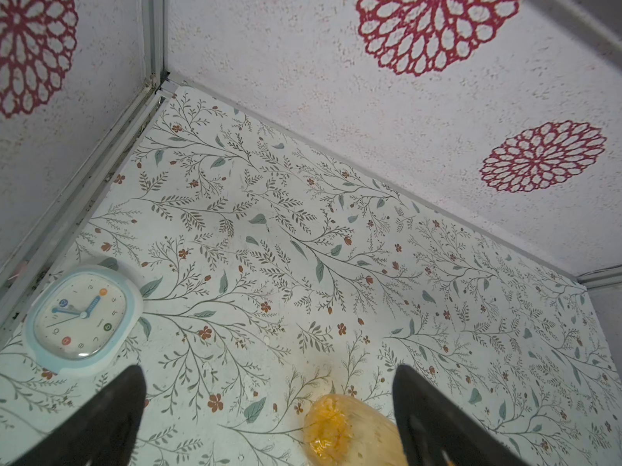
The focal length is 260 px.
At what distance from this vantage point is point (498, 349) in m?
0.546

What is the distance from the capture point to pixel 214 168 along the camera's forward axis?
1.371 feet

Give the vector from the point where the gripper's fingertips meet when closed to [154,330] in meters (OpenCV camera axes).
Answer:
(-0.175, 0.061, 0.196)

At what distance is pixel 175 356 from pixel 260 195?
258mm

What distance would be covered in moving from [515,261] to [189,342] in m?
0.731

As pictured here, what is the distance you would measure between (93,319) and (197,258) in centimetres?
13.5

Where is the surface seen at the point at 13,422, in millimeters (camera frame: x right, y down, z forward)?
(-281, 170, 208)

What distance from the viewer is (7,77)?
0.213 meters

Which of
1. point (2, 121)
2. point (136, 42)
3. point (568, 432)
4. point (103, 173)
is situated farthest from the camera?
point (568, 432)

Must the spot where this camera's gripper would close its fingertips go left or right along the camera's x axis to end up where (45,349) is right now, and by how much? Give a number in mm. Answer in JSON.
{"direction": "left", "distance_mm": 233}

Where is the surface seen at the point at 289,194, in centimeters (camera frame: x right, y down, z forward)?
(-4.2, -6.5, 46.9)

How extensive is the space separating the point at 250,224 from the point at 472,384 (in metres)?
0.451

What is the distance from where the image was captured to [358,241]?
0.498 metres

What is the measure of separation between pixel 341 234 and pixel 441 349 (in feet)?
0.815

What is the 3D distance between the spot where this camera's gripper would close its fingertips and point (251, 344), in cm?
27.0

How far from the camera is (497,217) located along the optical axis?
695mm

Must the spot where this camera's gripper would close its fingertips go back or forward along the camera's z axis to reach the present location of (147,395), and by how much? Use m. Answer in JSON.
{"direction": "forward", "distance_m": 0.172}

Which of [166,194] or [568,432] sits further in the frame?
[568,432]

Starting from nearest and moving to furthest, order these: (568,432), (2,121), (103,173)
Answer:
1. (2,121)
2. (103,173)
3. (568,432)

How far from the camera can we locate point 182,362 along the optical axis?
29.4 centimetres

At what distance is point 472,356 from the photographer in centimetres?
50.9

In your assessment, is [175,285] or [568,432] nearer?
[175,285]

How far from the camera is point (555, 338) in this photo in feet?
2.079

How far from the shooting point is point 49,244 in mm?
282

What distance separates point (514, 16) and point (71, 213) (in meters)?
0.640

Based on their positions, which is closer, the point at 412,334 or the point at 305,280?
the point at 305,280

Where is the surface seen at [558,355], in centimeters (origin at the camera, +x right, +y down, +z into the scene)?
(49.7, 23.4, 61.6)
